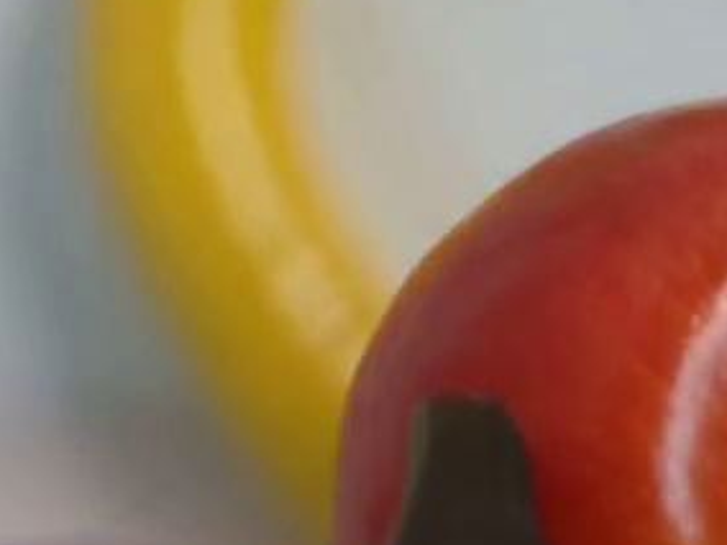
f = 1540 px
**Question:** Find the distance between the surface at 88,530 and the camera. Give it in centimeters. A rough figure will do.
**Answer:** About 27 centimeters.

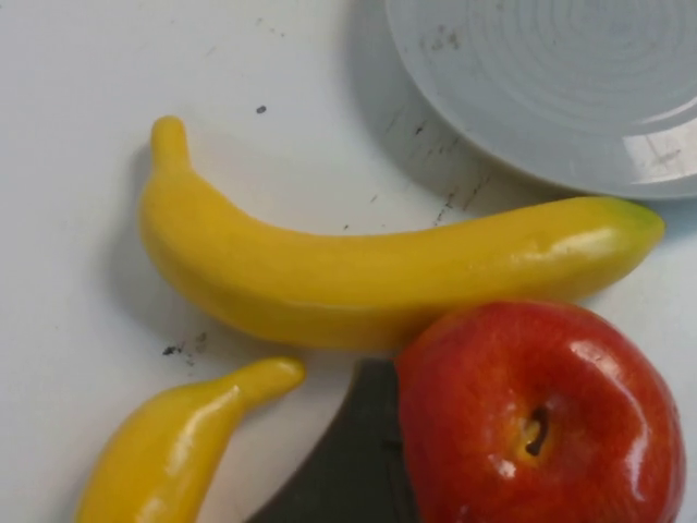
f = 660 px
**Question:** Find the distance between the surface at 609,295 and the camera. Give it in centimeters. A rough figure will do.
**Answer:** About 24 centimeters.

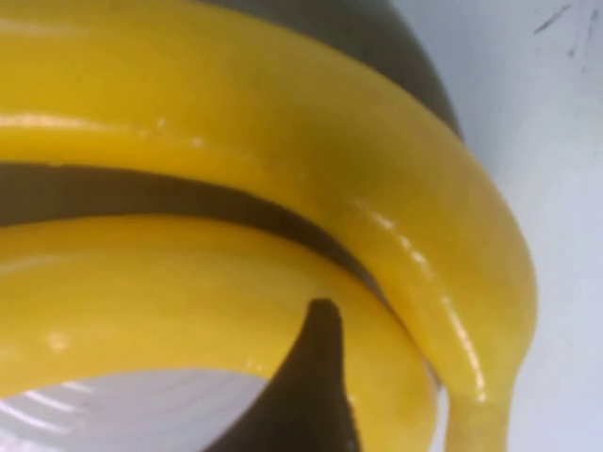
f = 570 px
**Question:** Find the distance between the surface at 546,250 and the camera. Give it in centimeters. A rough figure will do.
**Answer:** About 21 centimeters.

